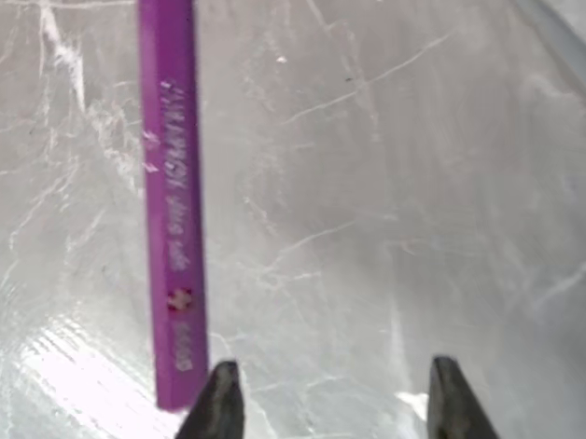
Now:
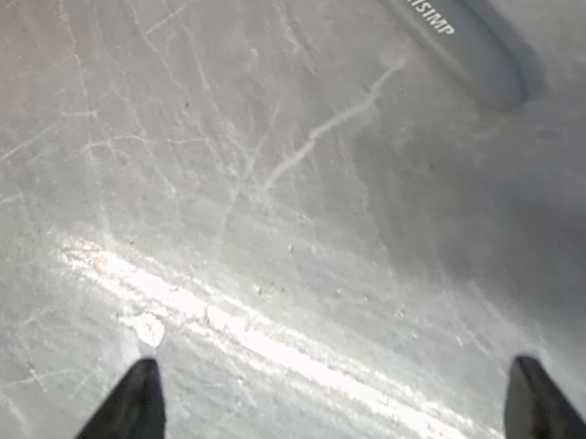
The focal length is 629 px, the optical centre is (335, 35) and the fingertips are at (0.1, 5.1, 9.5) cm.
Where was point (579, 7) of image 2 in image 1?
out of view
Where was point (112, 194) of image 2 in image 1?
[402, 286]
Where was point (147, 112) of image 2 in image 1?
[440, 225]
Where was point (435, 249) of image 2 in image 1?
out of view
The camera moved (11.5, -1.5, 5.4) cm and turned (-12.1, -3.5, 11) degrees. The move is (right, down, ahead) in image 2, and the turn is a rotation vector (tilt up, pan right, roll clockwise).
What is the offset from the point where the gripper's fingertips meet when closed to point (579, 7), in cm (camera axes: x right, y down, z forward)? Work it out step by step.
Match in image 1: out of view, so can't triangulate
Estimated depth ≈ 15.5 cm
Right of the camera = (x - centre x) · depth / focal length = (579 - 335) · 15.5 / 629 = 6.0 cm
Down from the camera = (y - centre y) · depth / focal length = (7 - 35) · 15.5 / 629 = -0.7 cm
From the fingertips = (right, down, depth) - fingertips = (6.0, -0.7, 15.5) - (0.1, 5.1, 9.5) = (5.9, -5.8, 6.0) cm
Is that point where the fingertips would close? no
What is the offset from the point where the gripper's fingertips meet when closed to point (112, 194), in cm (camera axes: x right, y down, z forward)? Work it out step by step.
Match in image 1: (402, 286)
Lens distortion: small
Corrected for the turn = (402, 286) rotated by (12.1, 3.5, -11) degrees = (469, 125)
Parallax in x = 469 - 112 = 357 px
Pixels from centre = 469 - 335 = 134 px
Depth = (focal length · move right - pixels from centre · move ahead) / parallax = (629 · 11.5 - 134 · 5.4) / 357 = (7233.5 - 723.6) / 357 = 6509.9 / 357 = 18.2 cm
Right of the camera ≈ -6.4 cm
Down from the camera ≈ 4.3 cm
From the fingertips = (right, down, depth) - fingertips = (-6.4, 4.3, 18.2) - (0.1, 5.1, 9.5) = (-6.5, -0.8, 8.7) cm
Is that point where the fingertips would close? no
